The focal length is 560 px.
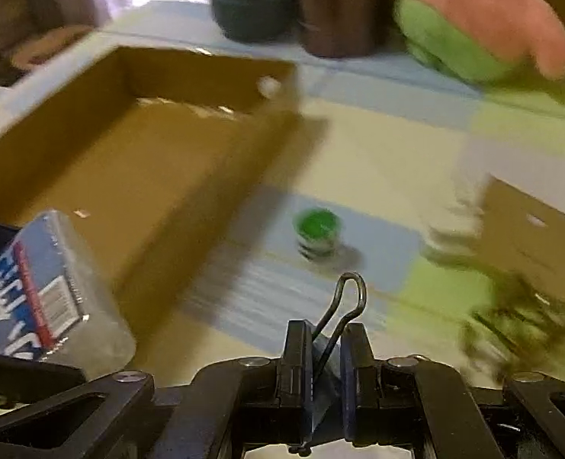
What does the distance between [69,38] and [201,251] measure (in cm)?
204.5

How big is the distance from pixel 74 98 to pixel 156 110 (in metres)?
0.092

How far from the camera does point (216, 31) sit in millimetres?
733

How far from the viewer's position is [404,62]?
62.5 centimetres

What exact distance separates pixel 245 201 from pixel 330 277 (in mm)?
111

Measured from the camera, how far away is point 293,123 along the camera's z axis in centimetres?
53.0

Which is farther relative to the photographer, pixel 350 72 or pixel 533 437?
pixel 350 72

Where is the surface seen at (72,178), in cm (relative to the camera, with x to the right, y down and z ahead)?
(-19.9, -4.6, 51.1)

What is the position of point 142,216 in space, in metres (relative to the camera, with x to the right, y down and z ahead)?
(-0.115, -0.010, 0.461)

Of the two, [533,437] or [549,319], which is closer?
[533,437]

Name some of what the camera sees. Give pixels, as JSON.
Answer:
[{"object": "clip", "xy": [324, 359]}]

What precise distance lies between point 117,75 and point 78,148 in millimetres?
98

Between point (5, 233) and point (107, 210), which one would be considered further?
point (107, 210)

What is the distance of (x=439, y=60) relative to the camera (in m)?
0.588

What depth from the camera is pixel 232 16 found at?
2.241ft

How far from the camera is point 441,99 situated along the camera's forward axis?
56.1 cm

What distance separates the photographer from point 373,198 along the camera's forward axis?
45.5 cm

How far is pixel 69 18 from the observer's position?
7.249 ft
